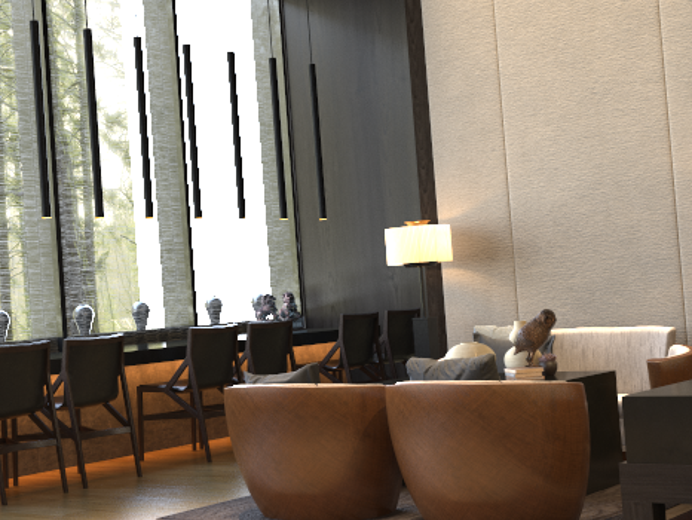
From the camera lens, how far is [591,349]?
23.2ft

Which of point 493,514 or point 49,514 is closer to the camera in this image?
point 493,514

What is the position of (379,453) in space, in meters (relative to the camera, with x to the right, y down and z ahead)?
(0.14, 0.81, 5.55)

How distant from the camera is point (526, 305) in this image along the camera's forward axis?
7.60m

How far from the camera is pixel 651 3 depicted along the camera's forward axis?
23.5ft

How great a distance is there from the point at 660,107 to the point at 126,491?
3478mm

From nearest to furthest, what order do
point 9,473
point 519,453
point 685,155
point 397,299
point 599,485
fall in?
point 519,453, point 599,485, point 685,155, point 9,473, point 397,299

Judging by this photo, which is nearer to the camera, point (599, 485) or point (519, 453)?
point (519, 453)

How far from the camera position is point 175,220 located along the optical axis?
1100cm

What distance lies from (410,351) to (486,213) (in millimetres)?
2595

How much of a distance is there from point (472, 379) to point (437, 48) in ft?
11.0

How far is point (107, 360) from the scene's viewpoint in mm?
7428

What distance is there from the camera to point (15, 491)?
7.18 meters

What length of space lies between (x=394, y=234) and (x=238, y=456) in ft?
7.31

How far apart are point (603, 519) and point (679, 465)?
660mm

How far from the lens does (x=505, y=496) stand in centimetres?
502

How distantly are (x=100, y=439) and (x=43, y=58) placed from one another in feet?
10.3

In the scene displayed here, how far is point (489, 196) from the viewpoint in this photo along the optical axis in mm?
7721

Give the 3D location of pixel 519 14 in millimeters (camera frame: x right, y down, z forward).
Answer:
(975, -1397, 7588)

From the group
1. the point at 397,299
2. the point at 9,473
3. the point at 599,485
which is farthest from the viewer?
the point at 397,299

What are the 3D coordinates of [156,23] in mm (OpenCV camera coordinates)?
(-1625, -2034, 11178)

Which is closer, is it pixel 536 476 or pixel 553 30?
pixel 536 476

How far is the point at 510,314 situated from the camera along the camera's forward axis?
7660mm
